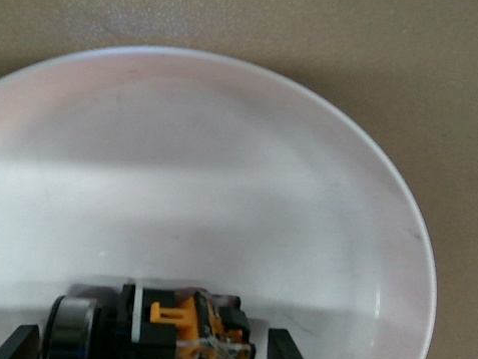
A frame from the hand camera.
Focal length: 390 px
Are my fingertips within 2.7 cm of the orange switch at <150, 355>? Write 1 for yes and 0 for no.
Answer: 0
